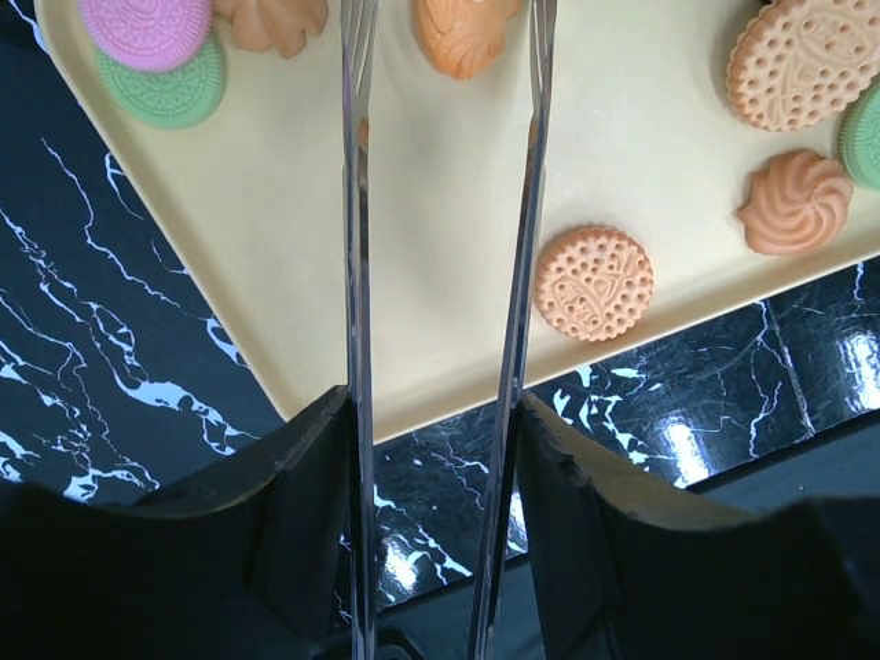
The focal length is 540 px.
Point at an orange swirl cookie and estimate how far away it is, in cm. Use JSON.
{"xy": [795, 212], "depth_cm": 20.3}
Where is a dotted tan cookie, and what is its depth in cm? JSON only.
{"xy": [594, 278], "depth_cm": 21.7}
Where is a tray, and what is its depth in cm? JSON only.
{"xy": [652, 158], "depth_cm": 20.9}
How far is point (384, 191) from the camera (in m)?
0.215
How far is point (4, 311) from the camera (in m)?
0.239
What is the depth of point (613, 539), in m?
0.064
